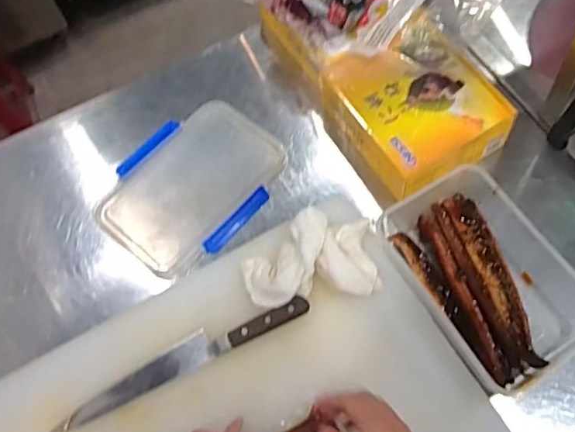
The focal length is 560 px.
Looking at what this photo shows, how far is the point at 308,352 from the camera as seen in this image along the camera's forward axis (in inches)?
26.27

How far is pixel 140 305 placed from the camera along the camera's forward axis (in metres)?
0.731

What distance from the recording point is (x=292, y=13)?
0.778 metres

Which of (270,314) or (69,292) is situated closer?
(270,314)

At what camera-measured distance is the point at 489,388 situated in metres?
0.637

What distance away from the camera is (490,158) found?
0.797 m

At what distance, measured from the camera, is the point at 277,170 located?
809 millimetres

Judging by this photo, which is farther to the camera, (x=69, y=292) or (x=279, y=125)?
(x=279, y=125)

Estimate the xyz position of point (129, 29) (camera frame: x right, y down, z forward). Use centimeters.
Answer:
(-55.3, -66.0, 202.5)

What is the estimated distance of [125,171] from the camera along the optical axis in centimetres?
83.6

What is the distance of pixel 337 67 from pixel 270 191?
0.196 meters

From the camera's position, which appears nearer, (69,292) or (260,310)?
(260,310)

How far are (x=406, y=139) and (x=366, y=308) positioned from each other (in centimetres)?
22.5

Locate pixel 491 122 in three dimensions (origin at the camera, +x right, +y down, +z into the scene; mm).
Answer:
(265, -122, 704)

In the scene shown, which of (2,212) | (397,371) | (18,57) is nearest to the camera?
(397,371)

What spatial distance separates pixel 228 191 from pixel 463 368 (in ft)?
1.271

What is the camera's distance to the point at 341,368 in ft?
2.176

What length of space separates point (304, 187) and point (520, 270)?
0.312 meters

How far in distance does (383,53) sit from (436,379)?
1.441 feet

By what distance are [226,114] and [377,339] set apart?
402 mm

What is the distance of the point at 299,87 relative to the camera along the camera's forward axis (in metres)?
0.868

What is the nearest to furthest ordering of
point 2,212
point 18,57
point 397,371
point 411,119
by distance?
point 397,371 < point 411,119 < point 2,212 < point 18,57

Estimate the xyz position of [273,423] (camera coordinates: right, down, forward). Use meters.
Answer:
(-0.015, 0.232, 0.635)
